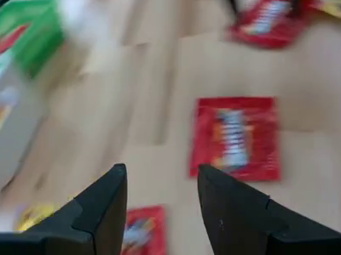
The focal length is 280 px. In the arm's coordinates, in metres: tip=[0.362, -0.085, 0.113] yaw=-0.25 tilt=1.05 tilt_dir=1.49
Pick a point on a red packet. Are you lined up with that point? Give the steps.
Red packet: pixel (236, 138)
Where the gripper would land if lowered straight down: (197, 252)
Offset right in the image ≈ 0.044 m
Offset up in the image ≈ 0.086 m
Image right, in the arm's axes = (cos(yaw), sin(yaw)) = (cos(-0.25), sin(-0.25)) = (0.969, -0.247)
Image up, in the arm's axes = (-sin(yaw), cos(yaw)) = (0.247, 0.969)
Move = offset right · image right + offset up · image up = 0.044 · (0.969, -0.247) + 0.086 · (0.247, 0.969) = (0.064, 0.072) m
Target = tip + move = (0.362, -0.085) + (0.064, 0.072) = (0.426, -0.013) m
Length of the move = √(0.064² + 0.072²) = 0.096 m
Lined up (within 0.02 m)? 0.096 ≥ 0.02, so no
